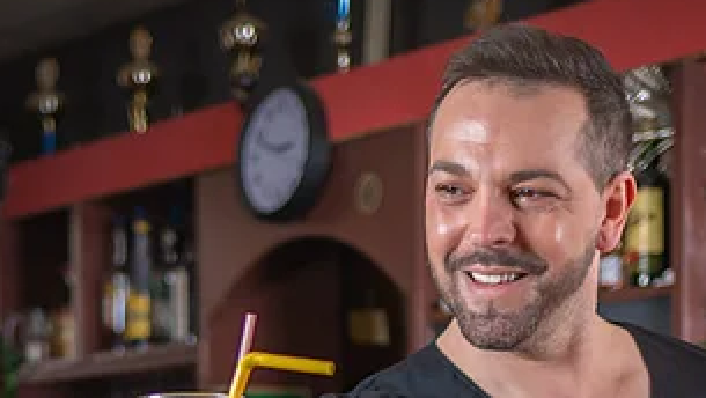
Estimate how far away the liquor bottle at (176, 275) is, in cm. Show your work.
Opposite edges: (171, 224), (170, 342)
Real span ≈ 35.9 cm
Span in pixels = sqrt((171 - 170)^2 + (342 - 224)^2) = 118 px
Focal length ≈ 1680 px
Distance from the camera = focal length * real span / span in pixels = 1680 * 35.9 / 118 = 511.1 cm
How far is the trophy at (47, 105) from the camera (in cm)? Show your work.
Opposite edges: (54, 57), (42, 152)
Real span ≈ 33.8 cm
Span in pixels = sqrt((54 - 42)^2 + (152 - 57)^2) = 96 px
Distance from the camera = focal length * real span / span in pixels = 1680 * 33.8 / 96 = 591.5 cm
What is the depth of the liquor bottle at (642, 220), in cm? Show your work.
Opposite edges: (645, 160), (644, 286)
Real span ≈ 27.2 cm
Span in pixels = sqrt((645 - 644)^2 + (286 - 160)^2) = 126 px
Distance from the camera = focal length * real span / span in pixels = 1680 * 27.2 / 126 = 362.7 cm
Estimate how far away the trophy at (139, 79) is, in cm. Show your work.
Opposite edges: (146, 28), (129, 130)
Real span ≈ 33.0 cm
Span in pixels = sqrt((146 - 129)^2 + (130 - 28)^2) = 103 px
Distance from the camera = focal length * real span / span in pixels = 1680 * 33.0 / 103 = 538.3 cm
